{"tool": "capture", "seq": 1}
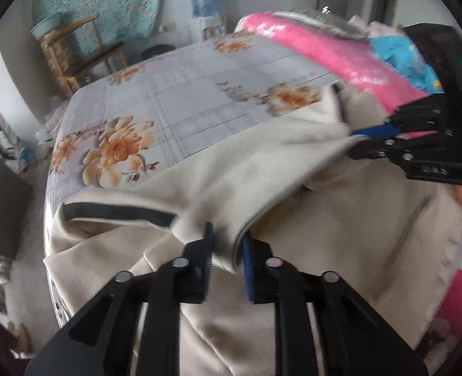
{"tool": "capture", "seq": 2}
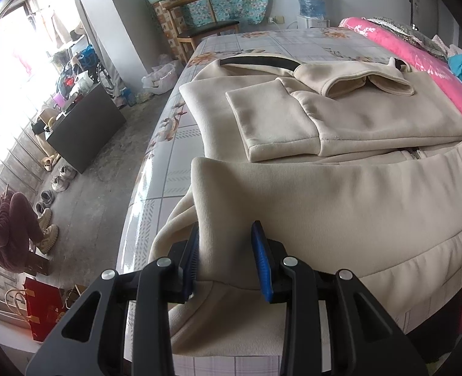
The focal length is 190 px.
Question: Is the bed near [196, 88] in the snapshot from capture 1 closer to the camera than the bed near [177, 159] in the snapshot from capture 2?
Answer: no

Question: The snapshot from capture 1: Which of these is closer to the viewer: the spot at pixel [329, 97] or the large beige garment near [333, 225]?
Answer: the large beige garment near [333, 225]

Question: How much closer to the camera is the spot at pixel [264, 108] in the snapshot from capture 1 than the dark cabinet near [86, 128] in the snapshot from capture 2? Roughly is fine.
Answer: 72 centimetres

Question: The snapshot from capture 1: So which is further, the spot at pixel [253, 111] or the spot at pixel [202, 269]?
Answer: the spot at pixel [253, 111]

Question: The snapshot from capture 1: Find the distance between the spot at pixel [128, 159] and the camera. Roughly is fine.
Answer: 21 centimetres

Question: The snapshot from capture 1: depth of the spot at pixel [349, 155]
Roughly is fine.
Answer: 16 centimetres

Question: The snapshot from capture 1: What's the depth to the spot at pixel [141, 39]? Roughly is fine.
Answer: 112 centimetres

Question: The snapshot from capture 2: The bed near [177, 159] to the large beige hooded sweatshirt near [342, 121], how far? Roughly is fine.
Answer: 17 centimetres

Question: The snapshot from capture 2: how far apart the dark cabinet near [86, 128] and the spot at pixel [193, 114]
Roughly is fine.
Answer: 127 centimetres

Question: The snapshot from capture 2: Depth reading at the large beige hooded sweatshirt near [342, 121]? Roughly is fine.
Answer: 15 centimetres

